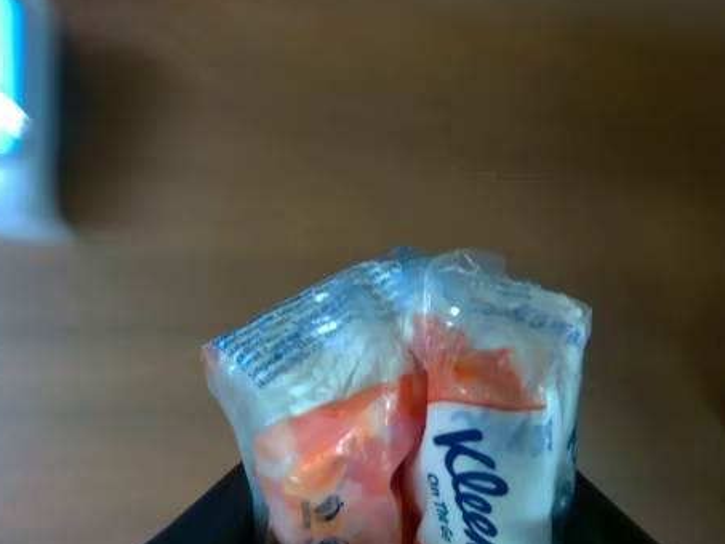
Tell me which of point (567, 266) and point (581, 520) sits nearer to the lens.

That's point (581, 520).

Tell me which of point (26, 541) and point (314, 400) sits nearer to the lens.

That's point (314, 400).

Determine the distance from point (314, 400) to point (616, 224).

roughly 358mm

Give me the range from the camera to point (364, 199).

The depth is 334mm.

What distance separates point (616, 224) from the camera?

365mm from the camera.

